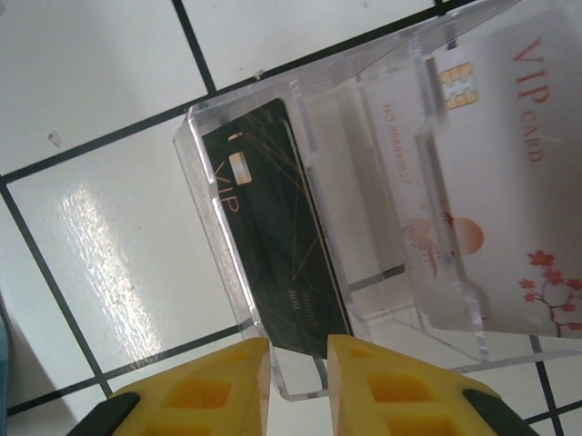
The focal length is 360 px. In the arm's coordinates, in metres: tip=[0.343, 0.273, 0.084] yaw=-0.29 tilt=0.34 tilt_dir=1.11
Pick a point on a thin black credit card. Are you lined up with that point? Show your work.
Thin black credit card: pixel (274, 246)
Spot straight below the gripper: (291, 305)
Gap right in the picture ≈ -0.005 m
Gap up in the picture ≈ 0.021 m
Picture right, in the arm's axes = (cos(yaw), sin(yaw)) = (cos(-0.29), sin(-0.29)) = (0.958, -0.286)
Picture up, in the arm's axes = (-sin(yaw), cos(yaw)) = (0.286, 0.958)
Move = gap right · picture right + gap up · picture up = -0.005 · (0.958, -0.286) + 0.021 · (0.286, 0.958) = (0.001, 0.022) m
Target = tip + move = (0.343, 0.273) + (0.001, 0.022) = (0.344, 0.295) m
Distance to move = √(0.001² + 0.022²) = 0.022 m
Lined up (within 0.02 m)? 0.022 ≥ 0.02, so no
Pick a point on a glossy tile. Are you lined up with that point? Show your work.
Glossy tile: pixel (95, 240)
Spot straight below the gripper: (291, 305)
Gap right in the picture ≈ -0.084 m
Gap up in the picture ≈ 0.020 m
Picture right, in the arm's axes = (cos(yaw), sin(yaw)) = (cos(-0.29), sin(-0.29)) = (0.958, -0.286)
Picture up, in the arm's axes = (-sin(yaw), cos(yaw)) = (0.286, 0.958)
Move = gap right · picture right + gap up · picture up = -0.084 · (0.958, -0.286) + 0.020 · (0.286, 0.958) = (-0.075, 0.043) m
Target = tip + move = (0.343, 0.273) + (-0.075, 0.043) = (0.268, 0.316) m
Distance to move = √((-0.075)² + 0.043²) = 0.086 m
Lined up (within 0.02 m)? 0.086 ≥ 0.02, so no
